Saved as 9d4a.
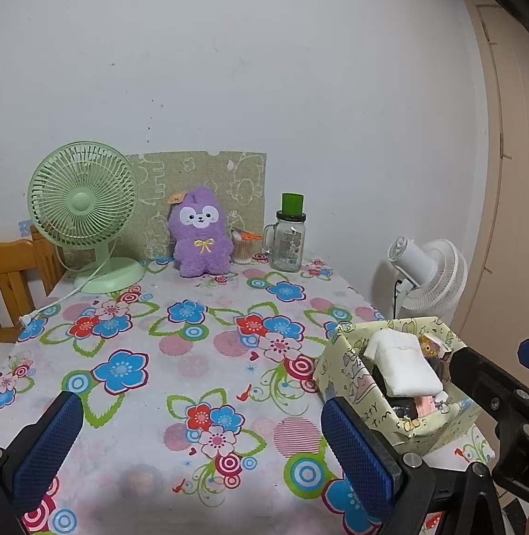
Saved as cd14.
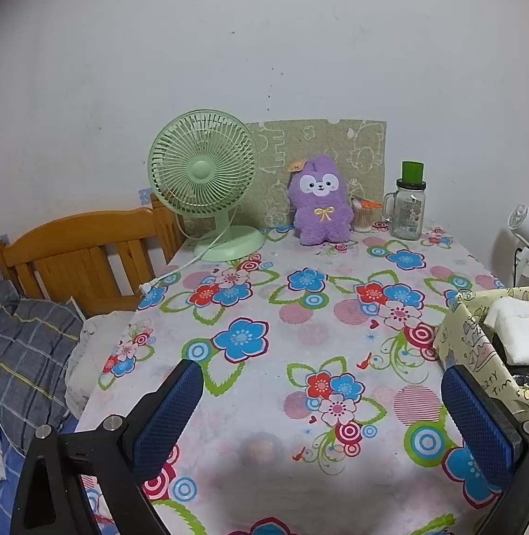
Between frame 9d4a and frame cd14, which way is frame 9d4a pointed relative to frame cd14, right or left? Right
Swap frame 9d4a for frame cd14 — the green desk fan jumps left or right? Right
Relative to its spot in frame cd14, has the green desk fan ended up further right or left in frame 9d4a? Left
